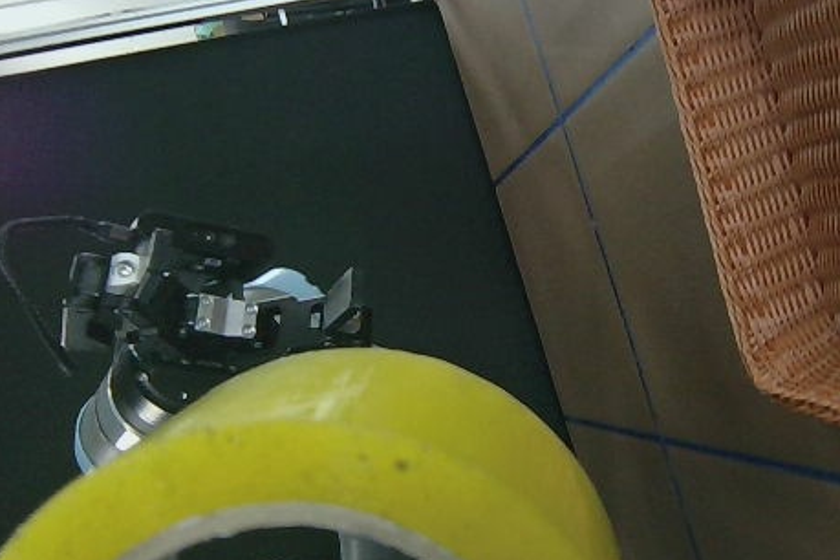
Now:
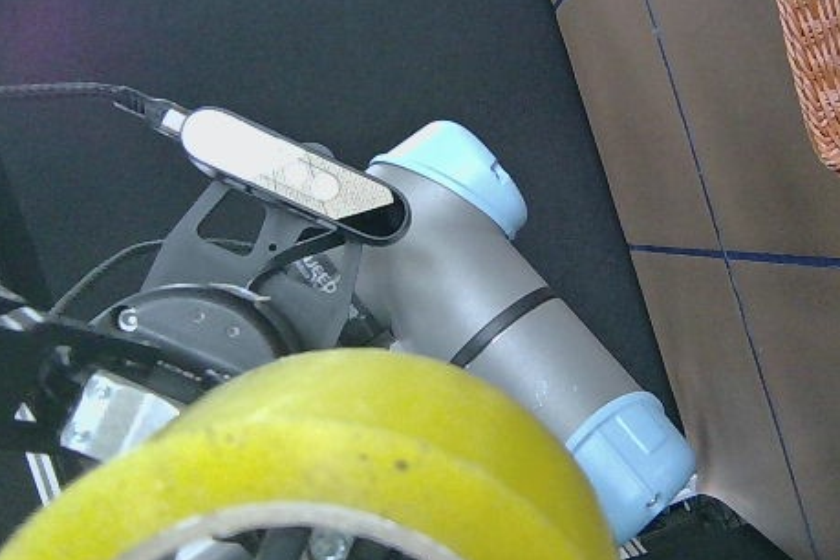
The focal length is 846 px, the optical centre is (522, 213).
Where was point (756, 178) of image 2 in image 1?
[691, 373]
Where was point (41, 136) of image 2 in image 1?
out of view
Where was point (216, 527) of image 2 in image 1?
on the gripper
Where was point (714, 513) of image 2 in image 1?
out of view
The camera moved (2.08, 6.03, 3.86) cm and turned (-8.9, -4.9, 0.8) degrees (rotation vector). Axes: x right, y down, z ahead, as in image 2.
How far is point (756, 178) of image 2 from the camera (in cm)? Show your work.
Same point in image 1: (691, 373)
Lens distortion: small
Without the rotation = (691, 373) rotated by (8.9, 4.9, -0.8) degrees = (766, 239)
Disparity in y = 239 - 178 = 61 px
Pixels from centre = 239 - 213 = 26 px
Depth = (focal length * move down - pixels from centre * move ahead) / disparity = (846 * 6.03 - 26 * 3.86) / 61 = (5101.38 - 100.36) / 61 = 5001.02 / 61 = 82.0 cm
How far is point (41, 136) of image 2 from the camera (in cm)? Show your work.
Same point in image 1: out of view, so can't triangulate
Depth: about 122.0 cm
